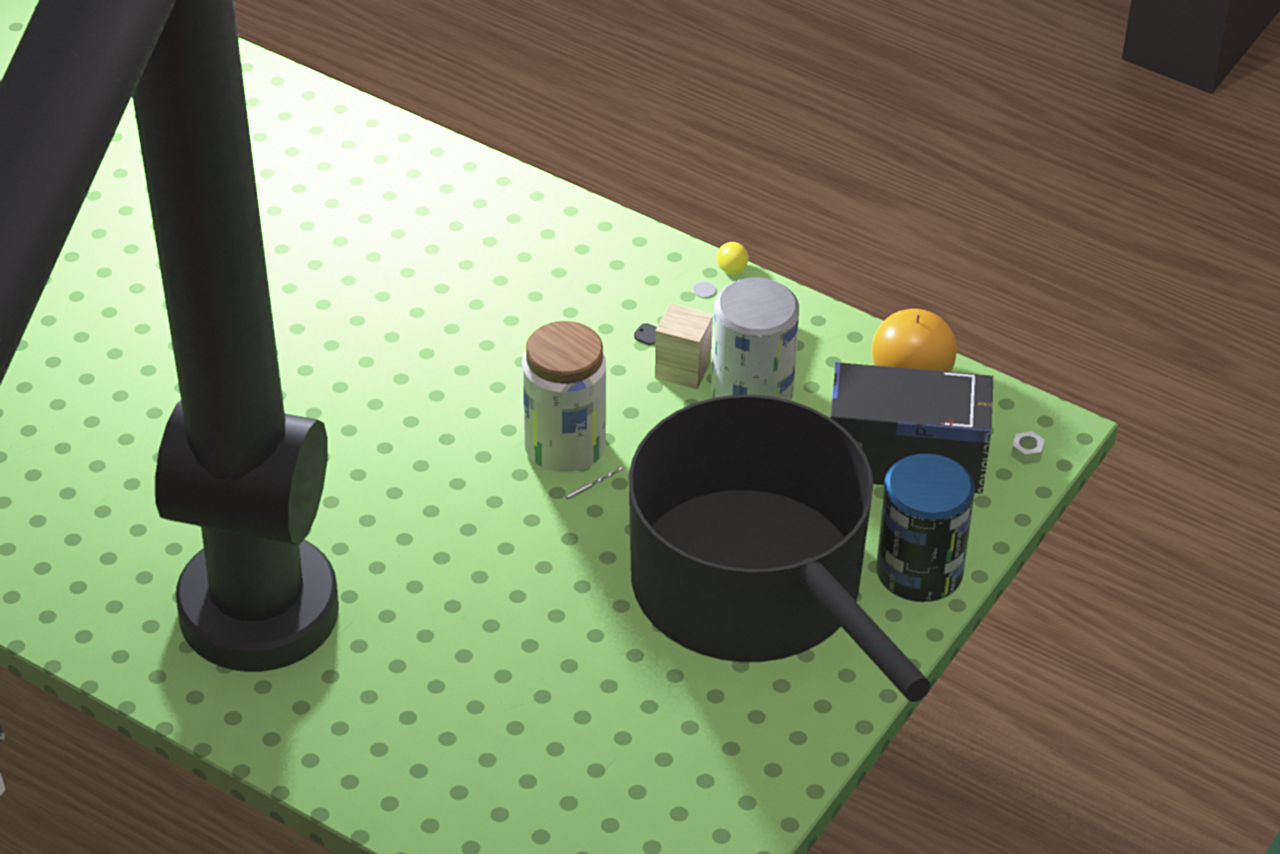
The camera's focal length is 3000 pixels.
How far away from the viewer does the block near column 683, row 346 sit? around 8.7 feet
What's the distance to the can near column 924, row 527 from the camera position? around 8.0 feet
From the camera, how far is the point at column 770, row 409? around 8.3 feet
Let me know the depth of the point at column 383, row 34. around 13.4 feet
